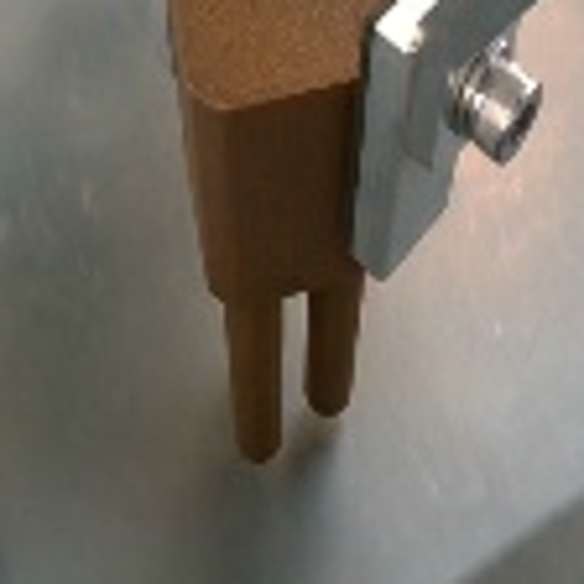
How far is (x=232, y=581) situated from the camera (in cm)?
19.8

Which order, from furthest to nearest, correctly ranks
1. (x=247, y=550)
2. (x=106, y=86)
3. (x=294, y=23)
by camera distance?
(x=106, y=86), (x=247, y=550), (x=294, y=23)

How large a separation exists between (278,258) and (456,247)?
0.388 feet

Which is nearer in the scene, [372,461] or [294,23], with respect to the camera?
[294,23]

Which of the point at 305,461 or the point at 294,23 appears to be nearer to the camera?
the point at 294,23

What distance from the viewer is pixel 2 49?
0.911ft

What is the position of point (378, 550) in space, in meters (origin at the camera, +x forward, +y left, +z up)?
(0.201, -0.021, -0.047)

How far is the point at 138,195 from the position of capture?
0.250m

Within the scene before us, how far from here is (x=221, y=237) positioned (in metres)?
0.131

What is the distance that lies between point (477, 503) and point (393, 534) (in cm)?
2.2

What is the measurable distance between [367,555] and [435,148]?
0.106m

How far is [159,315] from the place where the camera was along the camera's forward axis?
9.07 inches

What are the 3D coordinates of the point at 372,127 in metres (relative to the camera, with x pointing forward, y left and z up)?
(0.114, -0.011, 0.017)

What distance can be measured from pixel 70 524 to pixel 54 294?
0.055 m

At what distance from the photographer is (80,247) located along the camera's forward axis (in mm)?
241

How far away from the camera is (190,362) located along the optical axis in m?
0.224

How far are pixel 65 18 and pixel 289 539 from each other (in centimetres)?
16.6

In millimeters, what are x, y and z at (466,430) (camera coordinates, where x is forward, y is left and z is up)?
(216, -46, -27)

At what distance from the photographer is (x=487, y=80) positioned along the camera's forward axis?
0.361ft

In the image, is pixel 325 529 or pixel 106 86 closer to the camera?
pixel 325 529

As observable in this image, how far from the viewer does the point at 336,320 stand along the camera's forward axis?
0.167 m

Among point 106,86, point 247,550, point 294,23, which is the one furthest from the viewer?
point 106,86

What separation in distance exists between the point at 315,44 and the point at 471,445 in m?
0.120
